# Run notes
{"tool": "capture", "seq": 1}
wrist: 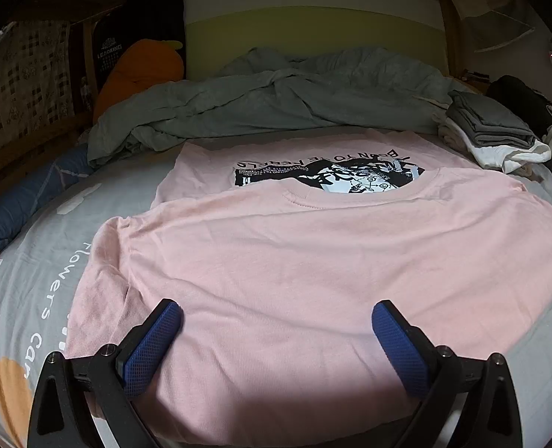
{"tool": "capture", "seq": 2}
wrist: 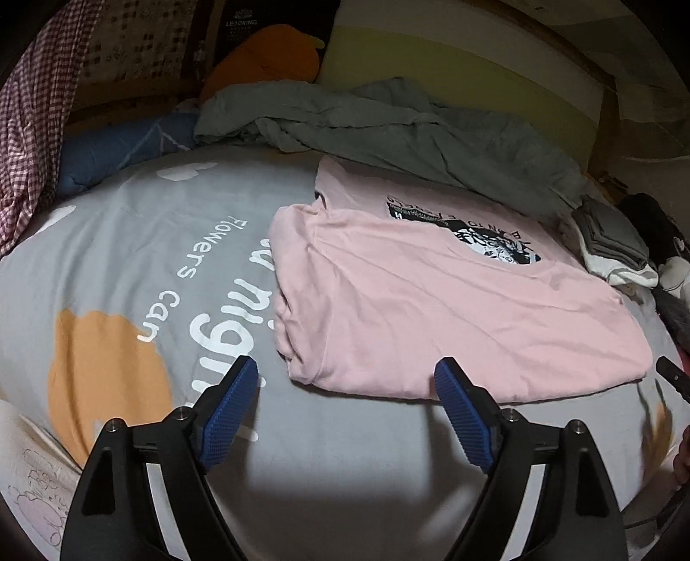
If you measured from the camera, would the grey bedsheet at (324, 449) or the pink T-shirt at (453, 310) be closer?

grey bedsheet

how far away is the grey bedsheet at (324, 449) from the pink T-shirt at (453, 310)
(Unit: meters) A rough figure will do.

0.12

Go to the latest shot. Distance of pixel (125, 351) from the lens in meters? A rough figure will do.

0.11

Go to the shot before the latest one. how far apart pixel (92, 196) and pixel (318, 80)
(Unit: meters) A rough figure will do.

0.61

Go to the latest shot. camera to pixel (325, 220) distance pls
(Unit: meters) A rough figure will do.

0.21

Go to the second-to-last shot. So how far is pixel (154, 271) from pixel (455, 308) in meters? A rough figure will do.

0.17

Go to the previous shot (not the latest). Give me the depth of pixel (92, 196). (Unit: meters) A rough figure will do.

0.31

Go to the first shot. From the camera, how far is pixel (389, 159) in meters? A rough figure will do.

0.29

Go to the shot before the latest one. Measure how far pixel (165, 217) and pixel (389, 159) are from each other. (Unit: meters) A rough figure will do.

0.29

